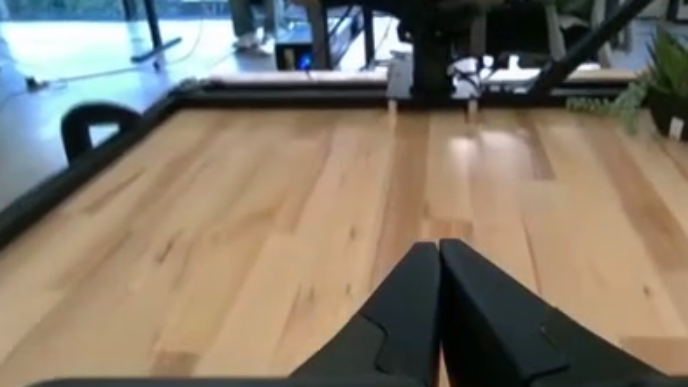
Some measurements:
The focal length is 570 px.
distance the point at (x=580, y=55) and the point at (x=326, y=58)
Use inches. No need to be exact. 65
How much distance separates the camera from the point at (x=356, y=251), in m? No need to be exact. 0.47
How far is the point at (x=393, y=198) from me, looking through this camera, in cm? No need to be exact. 54
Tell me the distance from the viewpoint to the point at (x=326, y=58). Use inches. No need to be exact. 90
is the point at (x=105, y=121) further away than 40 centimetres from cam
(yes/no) Yes.
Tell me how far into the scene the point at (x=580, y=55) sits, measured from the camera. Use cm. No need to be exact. 71
